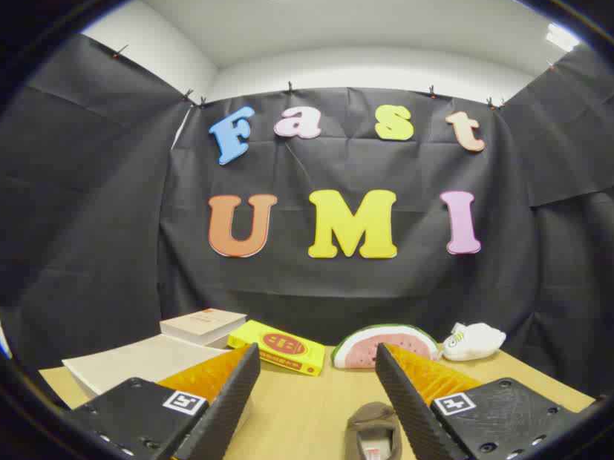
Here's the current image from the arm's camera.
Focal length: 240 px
1. How far from the camera would you say the point at (477, 237) is? [centimetres]
Roughly 82.8 centimeters
2. How far from the camera would you say the point at (185, 378) is? [centimetres]
Roughly 8.6 centimeters
3. How far from the camera would you say the point at (226, 342) is? [centimetres]
Roughly 57.0 centimeters
4. How far from the camera would you say the point at (413, 342) is? [centimetres]
Roughly 53.2 centimeters
5. How far from the camera would you say the point at (473, 209) is? [centimetres]
Roughly 84.7 centimeters
6. How far from the camera would you say the point at (234, 134) is? [centimetres]
Roughly 115.4 centimeters
